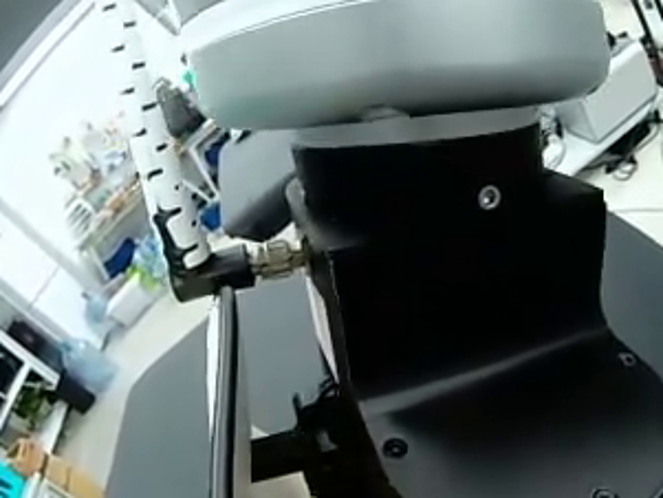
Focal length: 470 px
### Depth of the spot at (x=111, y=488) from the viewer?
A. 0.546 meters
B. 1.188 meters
A

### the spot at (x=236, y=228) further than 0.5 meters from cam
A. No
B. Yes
B

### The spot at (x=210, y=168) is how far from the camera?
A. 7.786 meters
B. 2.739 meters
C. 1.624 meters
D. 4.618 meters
D

